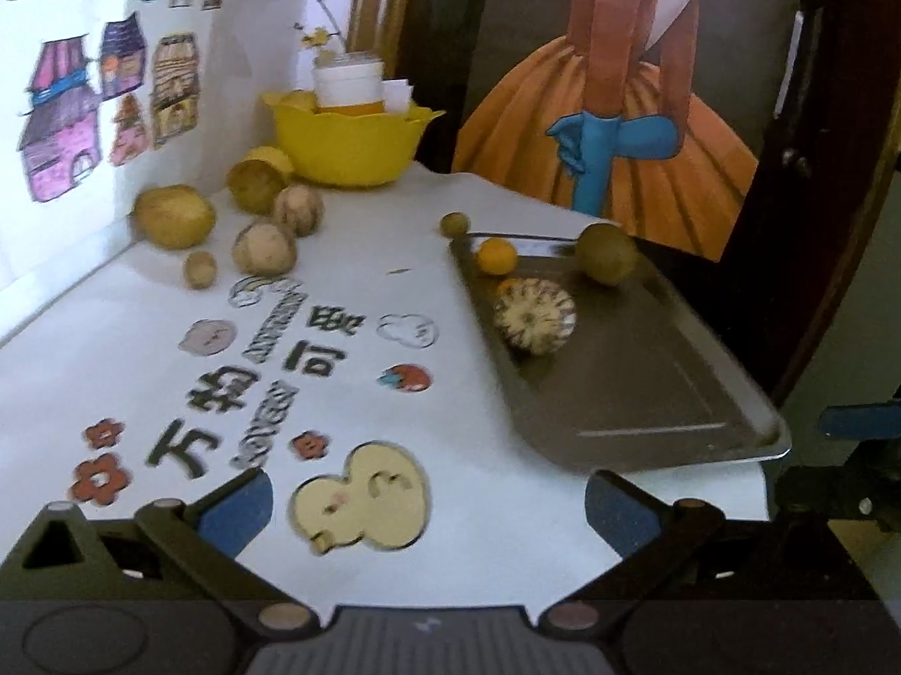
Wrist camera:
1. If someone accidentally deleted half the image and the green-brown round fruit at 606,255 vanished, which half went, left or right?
Right
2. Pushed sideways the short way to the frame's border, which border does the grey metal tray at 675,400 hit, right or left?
Right
